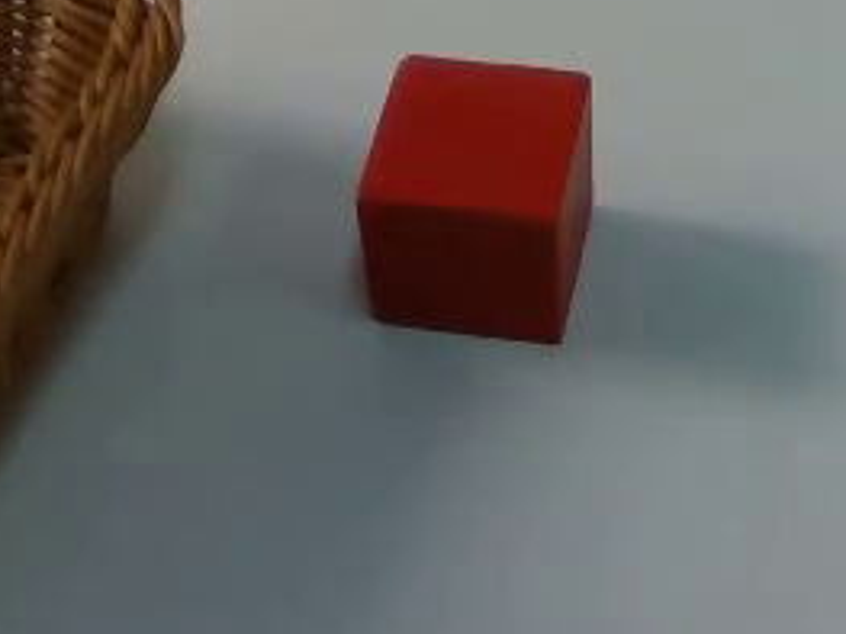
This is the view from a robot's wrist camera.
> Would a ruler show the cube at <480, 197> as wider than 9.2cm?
nope
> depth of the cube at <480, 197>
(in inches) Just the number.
18.1
